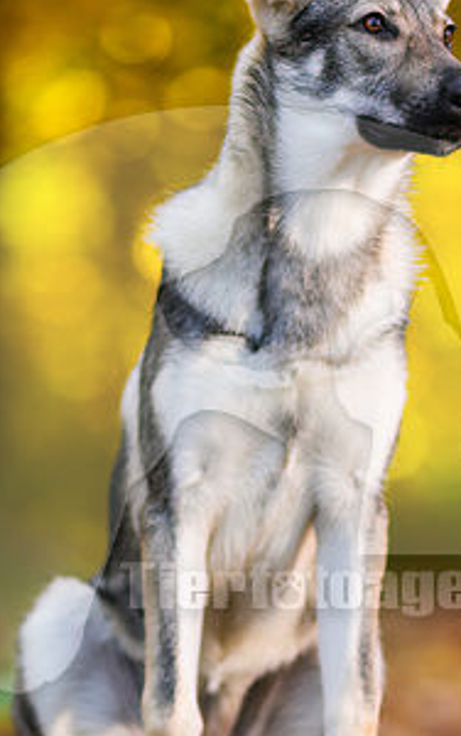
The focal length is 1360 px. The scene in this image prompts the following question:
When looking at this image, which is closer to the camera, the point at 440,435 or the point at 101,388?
the point at 440,435

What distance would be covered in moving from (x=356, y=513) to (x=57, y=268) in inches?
321

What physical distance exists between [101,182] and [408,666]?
4873mm

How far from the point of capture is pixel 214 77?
812cm

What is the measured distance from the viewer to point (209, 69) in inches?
324

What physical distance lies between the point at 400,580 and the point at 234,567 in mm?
2584

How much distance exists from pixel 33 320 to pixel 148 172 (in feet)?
17.8

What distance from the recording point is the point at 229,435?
348 centimetres

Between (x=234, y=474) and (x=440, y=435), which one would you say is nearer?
(x=234, y=474)

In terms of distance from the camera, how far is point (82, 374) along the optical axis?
13.2 metres

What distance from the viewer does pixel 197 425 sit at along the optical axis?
348 cm

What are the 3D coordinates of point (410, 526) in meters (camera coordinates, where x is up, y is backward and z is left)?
(-0.61, -5.20, -0.70)

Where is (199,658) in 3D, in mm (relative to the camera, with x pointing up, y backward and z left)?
(-806, -3742, 86)

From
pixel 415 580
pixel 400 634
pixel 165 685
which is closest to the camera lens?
pixel 165 685

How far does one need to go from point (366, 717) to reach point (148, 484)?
0.84 m

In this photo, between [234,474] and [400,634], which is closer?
[234,474]

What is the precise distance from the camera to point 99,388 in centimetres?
1273

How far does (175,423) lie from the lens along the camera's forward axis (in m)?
3.52

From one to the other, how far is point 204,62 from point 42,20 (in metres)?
1.17

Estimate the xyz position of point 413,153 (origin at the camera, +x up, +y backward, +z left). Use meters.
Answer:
(0.59, -3.78, -0.51)

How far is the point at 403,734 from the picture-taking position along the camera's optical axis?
8.01 m

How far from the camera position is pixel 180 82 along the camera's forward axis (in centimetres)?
832

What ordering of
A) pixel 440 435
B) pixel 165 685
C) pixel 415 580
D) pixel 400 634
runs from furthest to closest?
pixel 400 634 → pixel 415 580 → pixel 440 435 → pixel 165 685
